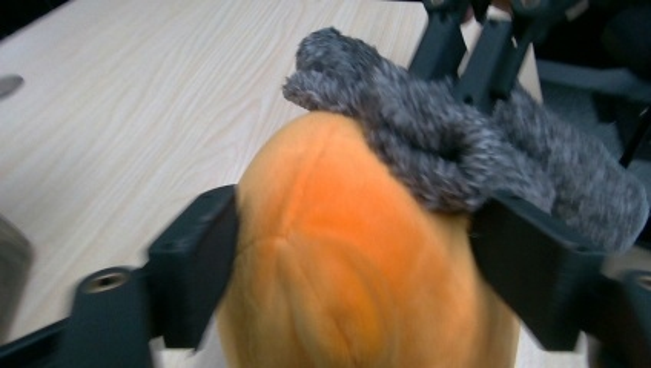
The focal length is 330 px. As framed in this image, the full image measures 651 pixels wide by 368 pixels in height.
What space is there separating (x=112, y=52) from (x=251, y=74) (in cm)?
17.8

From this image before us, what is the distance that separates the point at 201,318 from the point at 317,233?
1.23 inches

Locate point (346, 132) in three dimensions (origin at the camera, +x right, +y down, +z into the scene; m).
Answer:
(0.006, -0.015, 0.098)

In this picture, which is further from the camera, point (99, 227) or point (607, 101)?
point (607, 101)

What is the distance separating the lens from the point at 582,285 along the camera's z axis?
63 millimetres

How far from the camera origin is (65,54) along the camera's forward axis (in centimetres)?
37.9

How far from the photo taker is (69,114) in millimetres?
306

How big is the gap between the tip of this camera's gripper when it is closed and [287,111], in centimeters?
19.2

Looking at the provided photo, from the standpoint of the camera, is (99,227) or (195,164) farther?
(195,164)

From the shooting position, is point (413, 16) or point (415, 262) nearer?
point (415, 262)

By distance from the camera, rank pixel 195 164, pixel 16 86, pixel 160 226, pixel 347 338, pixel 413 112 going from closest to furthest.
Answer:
pixel 347 338 < pixel 413 112 < pixel 160 226 < pixel 195 164 < pixel 16 86

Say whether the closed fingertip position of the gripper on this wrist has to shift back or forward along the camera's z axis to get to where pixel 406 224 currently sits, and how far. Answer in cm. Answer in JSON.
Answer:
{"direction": "back", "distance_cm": 3.0}

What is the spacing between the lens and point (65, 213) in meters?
0.23

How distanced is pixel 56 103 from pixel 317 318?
0.37 m

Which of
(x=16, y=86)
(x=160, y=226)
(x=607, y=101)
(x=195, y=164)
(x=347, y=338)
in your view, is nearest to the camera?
(x=347, y=338)

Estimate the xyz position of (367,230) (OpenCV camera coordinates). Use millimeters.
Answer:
(10, 11, 82)

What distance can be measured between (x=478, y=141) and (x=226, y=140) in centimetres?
21.1

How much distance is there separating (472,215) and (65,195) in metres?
0.28

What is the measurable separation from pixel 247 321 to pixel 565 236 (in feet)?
0.24

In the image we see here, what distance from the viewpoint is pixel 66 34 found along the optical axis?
1.345 ft

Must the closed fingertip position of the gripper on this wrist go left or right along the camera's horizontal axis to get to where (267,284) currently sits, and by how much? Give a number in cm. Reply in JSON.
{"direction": "left", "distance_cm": 2.4}

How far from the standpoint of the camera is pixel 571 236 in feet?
0.21

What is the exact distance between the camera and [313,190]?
0.09 m

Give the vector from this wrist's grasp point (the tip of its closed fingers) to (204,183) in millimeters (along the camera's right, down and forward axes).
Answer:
(-97, -8, 128)

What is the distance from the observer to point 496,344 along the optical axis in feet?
0.29

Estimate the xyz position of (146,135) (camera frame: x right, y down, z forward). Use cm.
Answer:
(-15.1, -4.1, 27.9)

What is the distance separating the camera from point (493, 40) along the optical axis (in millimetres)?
105
